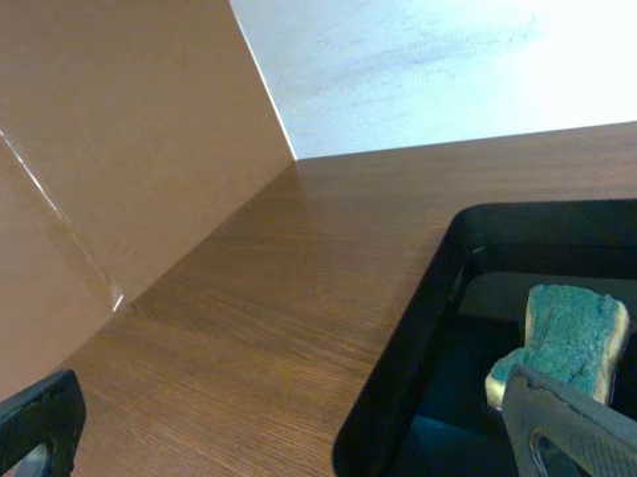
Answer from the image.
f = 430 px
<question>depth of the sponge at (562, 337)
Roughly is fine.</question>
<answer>10 in</answer>
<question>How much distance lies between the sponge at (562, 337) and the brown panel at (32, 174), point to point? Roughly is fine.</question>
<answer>20 in</answer>
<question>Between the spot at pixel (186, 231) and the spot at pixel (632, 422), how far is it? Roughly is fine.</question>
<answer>24 in</answer>
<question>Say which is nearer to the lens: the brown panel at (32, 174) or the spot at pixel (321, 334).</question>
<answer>the spot at pixel (321, 334)</answer>
